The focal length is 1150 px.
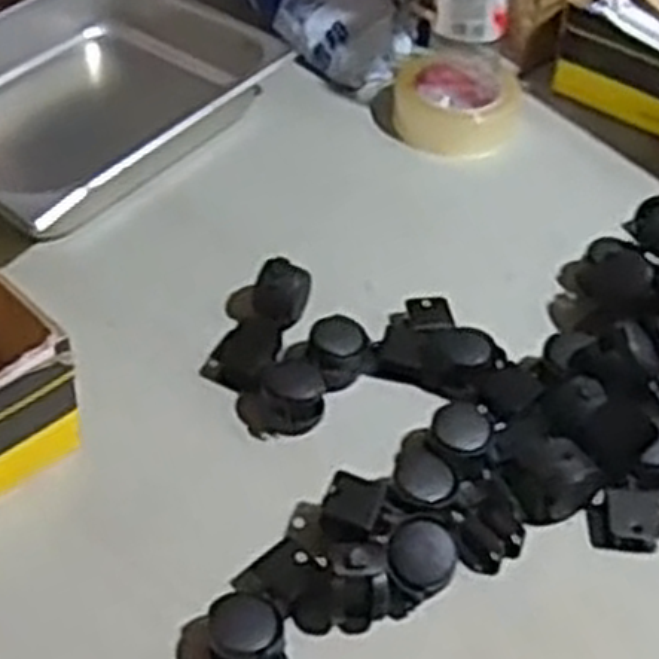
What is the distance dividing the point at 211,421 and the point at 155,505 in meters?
0.074

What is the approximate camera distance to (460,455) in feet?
2.508

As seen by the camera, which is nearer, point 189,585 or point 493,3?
point 189,585

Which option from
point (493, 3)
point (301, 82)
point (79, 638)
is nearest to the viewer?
point (79, 638)

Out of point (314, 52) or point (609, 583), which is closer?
point (609, 583)

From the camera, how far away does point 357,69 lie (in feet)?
3.539

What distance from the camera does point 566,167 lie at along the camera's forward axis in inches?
40.24

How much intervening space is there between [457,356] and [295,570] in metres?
0.204

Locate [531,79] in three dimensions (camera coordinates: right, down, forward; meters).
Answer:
(0.194, -0.239, 1.093)

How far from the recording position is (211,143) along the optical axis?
0.984 metres

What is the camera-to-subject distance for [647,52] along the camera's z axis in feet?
3.239

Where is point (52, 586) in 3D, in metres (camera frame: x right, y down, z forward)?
(-0.168, 0.154, 0.718)

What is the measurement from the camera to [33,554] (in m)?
0.730

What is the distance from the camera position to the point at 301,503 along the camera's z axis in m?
0.762

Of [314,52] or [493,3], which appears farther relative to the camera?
[314,52]

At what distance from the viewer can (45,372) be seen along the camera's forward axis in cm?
70.4

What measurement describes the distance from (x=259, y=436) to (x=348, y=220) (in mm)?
230

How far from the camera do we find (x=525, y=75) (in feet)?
3.589

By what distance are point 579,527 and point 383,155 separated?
39.2cm

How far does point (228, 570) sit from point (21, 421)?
156 millimetres

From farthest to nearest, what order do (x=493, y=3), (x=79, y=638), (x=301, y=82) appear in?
(x=301, y=82), (x=493, y=3), (x=79, y=638)

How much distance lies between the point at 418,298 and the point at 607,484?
0.636 ft

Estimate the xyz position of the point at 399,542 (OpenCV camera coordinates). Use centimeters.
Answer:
(4.0, 12.2, 70.1)
